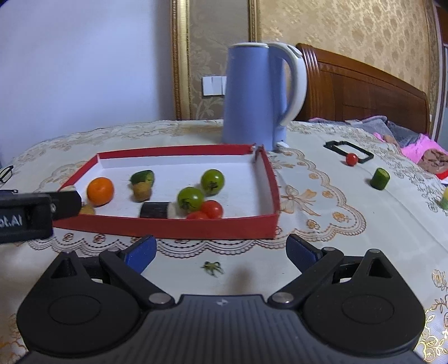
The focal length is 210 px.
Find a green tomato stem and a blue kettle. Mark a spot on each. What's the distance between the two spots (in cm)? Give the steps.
Green tomato stem: at (213, 267), depth ≈ 19.1 cm
Blue kettle: at (251, 95), depth ≈ 38.1 cm
Gap in the image plane ≈ 26.6 cm
Depth gap = 38.1 - 19.1 = 19.0 cm
Distance = sqrt(gap in the image plane^2 + depth gap^2) = sqrt(26.6^2 + 19.0^2) = 32.7 cm
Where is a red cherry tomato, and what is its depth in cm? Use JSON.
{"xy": [351, 159], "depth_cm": 37.1}
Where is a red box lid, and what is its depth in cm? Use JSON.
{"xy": [168, 227], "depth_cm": 20.8}
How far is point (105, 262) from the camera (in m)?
0.074
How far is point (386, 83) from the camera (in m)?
1.033
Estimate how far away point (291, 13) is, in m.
0.782
